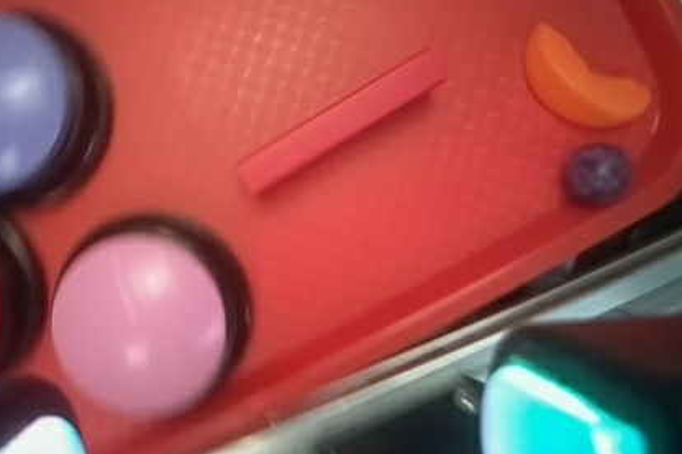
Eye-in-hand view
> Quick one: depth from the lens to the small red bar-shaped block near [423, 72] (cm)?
Maybe 21.0 centimeters.
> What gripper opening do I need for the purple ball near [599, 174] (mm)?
26 millimeters wide.
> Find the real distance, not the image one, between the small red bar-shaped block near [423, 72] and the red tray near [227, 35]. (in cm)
It comes to 9.0 centimeters.
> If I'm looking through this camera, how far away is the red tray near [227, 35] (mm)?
Looks like 241 millimeters.
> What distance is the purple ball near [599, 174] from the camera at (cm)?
Somewhere near 22.0 centimeters.
